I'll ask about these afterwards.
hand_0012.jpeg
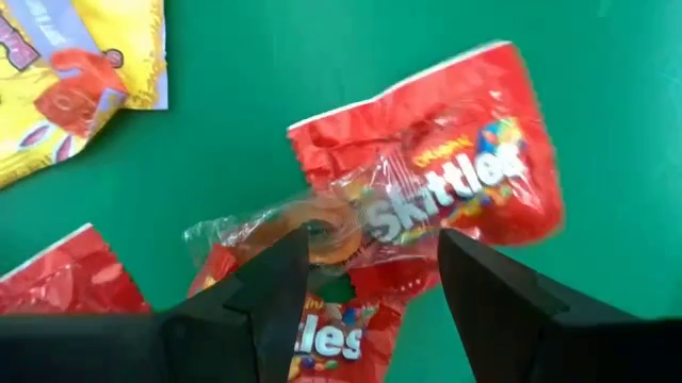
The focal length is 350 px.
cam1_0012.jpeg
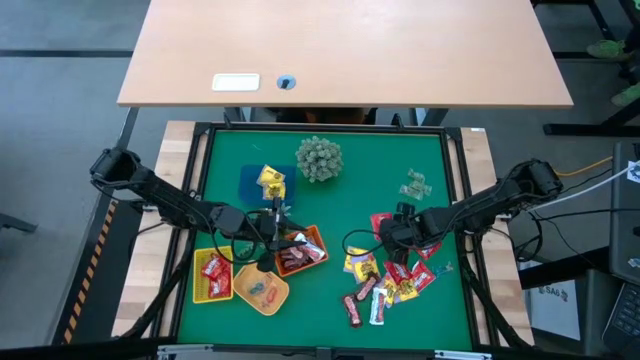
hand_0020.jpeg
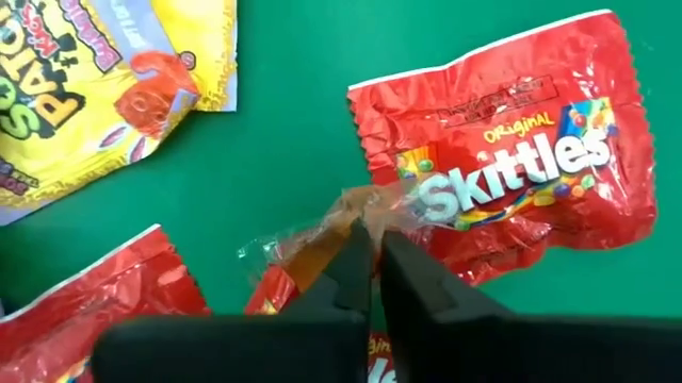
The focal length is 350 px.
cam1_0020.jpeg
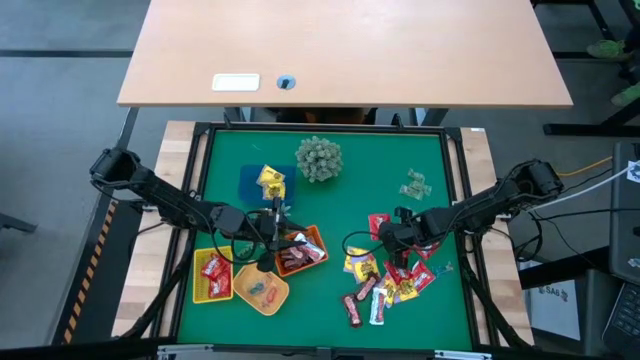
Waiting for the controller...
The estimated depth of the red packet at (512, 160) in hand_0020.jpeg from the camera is 4 inches.
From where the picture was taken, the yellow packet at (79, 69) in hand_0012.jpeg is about 4 inches away.
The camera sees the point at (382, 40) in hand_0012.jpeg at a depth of 5 inches.
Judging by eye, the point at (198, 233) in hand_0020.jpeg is 4 inches from the camera.
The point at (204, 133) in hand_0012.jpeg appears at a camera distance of 4 inches.
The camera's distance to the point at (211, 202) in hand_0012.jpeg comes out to 4 inches.
